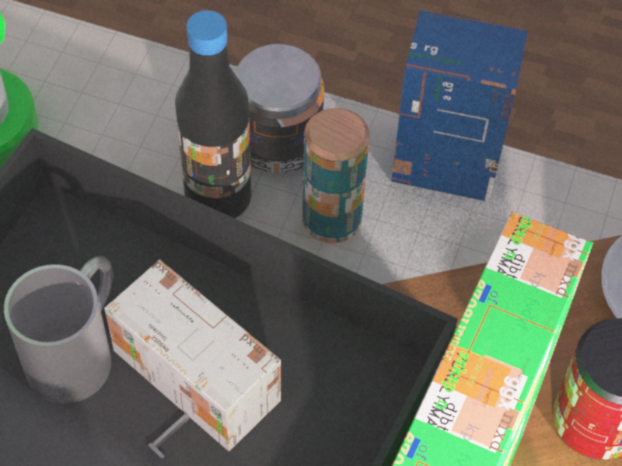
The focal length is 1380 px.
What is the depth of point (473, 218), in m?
1.234
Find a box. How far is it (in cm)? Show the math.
Pixel: (194, 354)
Edge pixels: (124, 291), (265, 415)
Size in the image = sqrt((265 - 124)^2 + (415 - 291)^2) = 188 px
Physical size: about 15.1 cm
Depth = focal length * physical size / size in the image = 1380 * 15.1 / 188 = 110.8 cm
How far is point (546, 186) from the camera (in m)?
1.254
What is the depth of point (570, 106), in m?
2.198
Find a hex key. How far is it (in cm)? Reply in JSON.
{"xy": [165, 436], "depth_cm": 110.7}
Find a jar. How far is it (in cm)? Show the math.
Pixel: (280, 104)
Edge pixels: (274, 44), (294, 170)
Size in the image = sqrt((294 - 274)^2 + (170 - 44)^2) = 128 px
Physical size: about 11.5 cm
Depth = focal length * physical size / size in the image = 1380 * 11.5 / 128 = 124.0 cm
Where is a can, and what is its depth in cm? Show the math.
Pixel: (334, 174)
Edge pixels: (303, 174), (365, 176)
Size in the image = sqrt((365 - 303)^2 + (176 - 174)^2) = 62 px
Physical size: about 5.2 cm
Depth = focal length * physical size / size in the image = 1380 * 5.2 / 62 = 115.7 cm
